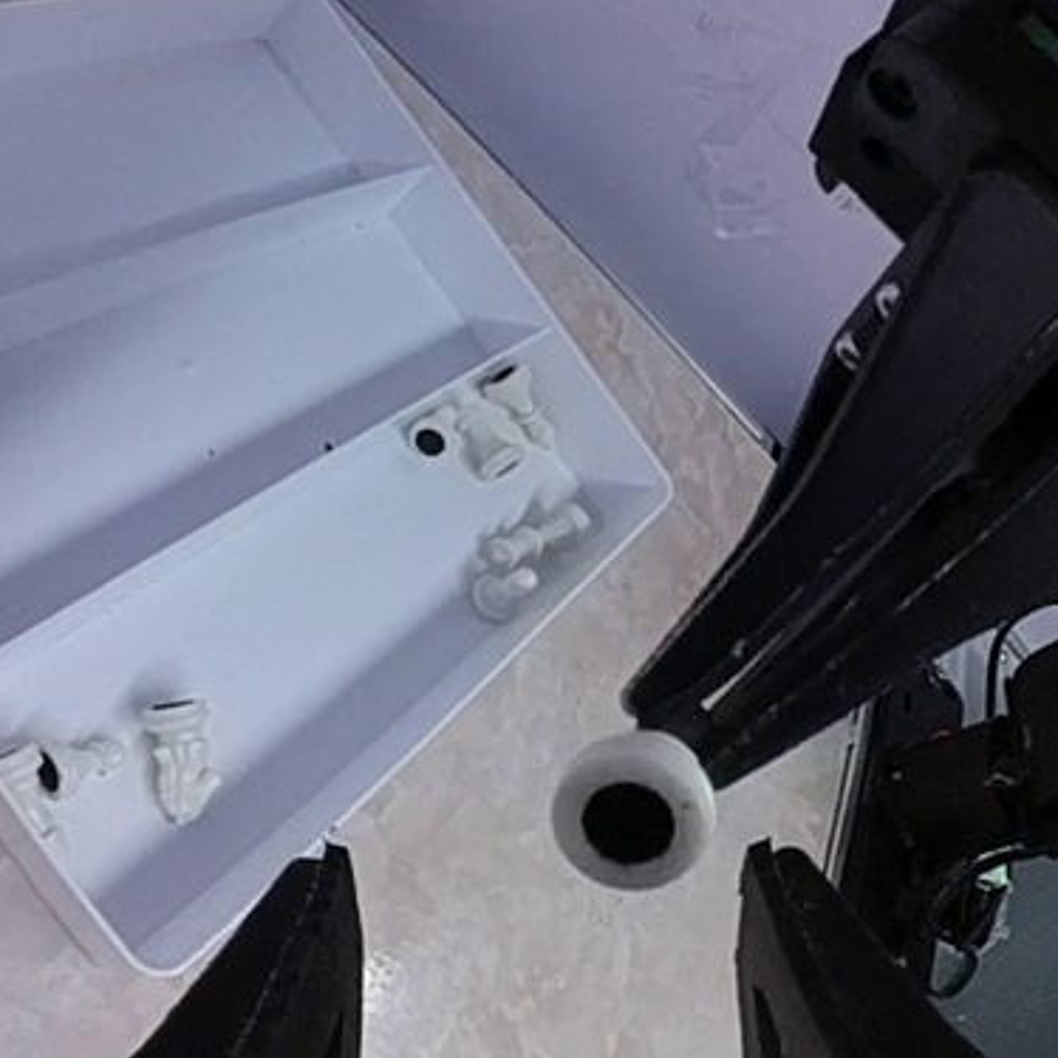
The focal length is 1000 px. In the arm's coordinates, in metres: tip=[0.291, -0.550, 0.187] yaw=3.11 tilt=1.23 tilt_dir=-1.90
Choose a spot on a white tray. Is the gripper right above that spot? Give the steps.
White tray: at (100, 287)
Where the gripper would land: (109, 965)
Error right in the image ≈ -0.043 m
Error up in the image ≈ 0.187 m
Image right, in the arm's axes = (cos(yaw), sin(yaw)) = (cos(3.11), sin(3.11)) = (-1.000, 0.032)
Image up, in the arm's axes = (-sin(yaw), cos(yaw)) = (-0.032, -1.000)
Move = error right * image right + error up * image up = -0.043 * (-1.000, 0.032) + 0.187 * (-0.032, -1.000) = (0.037, -0.188) m
Goal = tip + move = (0.291, -0.550) + (0.037, -0.188) = (0.328, -0.738) m
Length of the move = sqrt(0.037^2 + (-0.188)^2) = 0.192 m
Lined up (within 0.02 m)? 0.192 >= 0.02, so no
